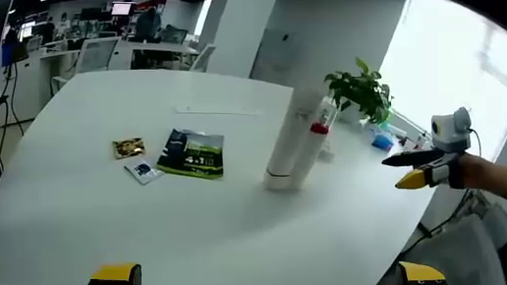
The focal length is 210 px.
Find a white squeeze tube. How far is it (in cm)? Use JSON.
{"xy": [306, 101], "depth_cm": 28.4}
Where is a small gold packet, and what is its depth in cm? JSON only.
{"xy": [131, 147], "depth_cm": 32.5}
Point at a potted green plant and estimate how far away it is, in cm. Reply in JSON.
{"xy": [360, 96], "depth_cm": 93.8}
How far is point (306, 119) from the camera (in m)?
0.300
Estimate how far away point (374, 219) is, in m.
0.390
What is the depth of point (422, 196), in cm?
60.5
